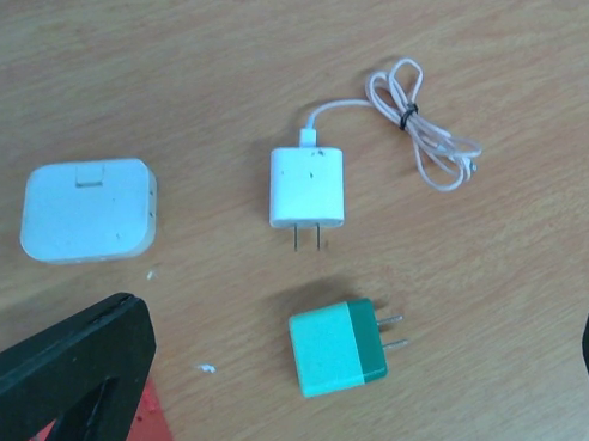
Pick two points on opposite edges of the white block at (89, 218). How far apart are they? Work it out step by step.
True span ≈ 5.6 cm
Edge pixels: (85, 161), (92, 259)
Span in the image = √((92 − 85)² + (259 − 161)²) = 98 px
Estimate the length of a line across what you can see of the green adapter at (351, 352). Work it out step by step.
True span ≈ 4.1 cm
Edge pixels: (340, 304), (359, 385)
Span in the image = √((359 − 340)² + (385 − 304)²) = 83 px
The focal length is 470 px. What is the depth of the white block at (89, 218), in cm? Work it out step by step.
Depth = focal length × true span ÷ span in the image = 470 × 5.6 ÷ 98 = 26.9 cm
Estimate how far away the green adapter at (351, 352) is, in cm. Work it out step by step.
Depth = focal length × true span ÷ span in the image = 470 × 4.1 ÷ 83 = 23.2 cm
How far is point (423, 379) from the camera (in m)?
0.261
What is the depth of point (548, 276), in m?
0.289
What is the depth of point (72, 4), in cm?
31.7
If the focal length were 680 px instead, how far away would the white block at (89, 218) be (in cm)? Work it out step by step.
Depth = focal length × true span ÷ span in the image = 680 × 5.6 ÷ 98 = 38.9 cm
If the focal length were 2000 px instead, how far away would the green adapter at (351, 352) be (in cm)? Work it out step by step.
Depth = focal length × true span ÷ span in the image = 2000 × 4.1 ÷ 83 = 98.8 cm
